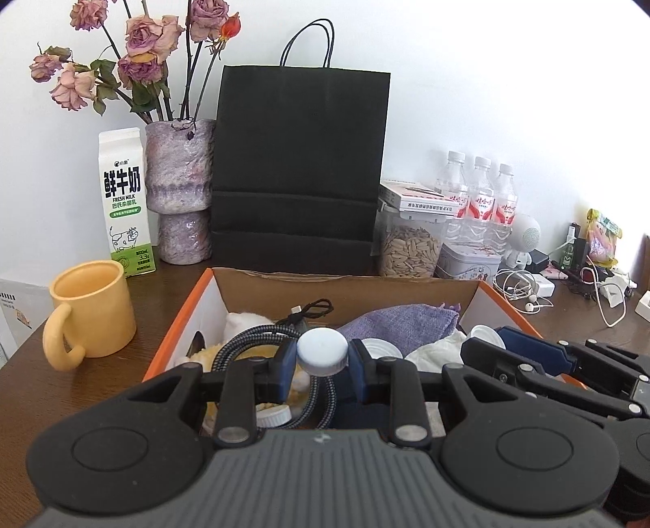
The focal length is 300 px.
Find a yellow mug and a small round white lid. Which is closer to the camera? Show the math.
Yellow mug: at (93, 310), depth ≈ 23.3 cm
Small round white lid: at (321, 347), depth ≈ 14.0 cm
Compare the depths: 14.0 < 23.3
Closer to the camera: small round white lid
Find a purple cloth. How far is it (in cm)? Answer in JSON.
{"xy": [409, 327], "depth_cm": 25.6}
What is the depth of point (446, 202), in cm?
40.4
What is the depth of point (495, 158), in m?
0.52
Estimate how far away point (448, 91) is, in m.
0.47
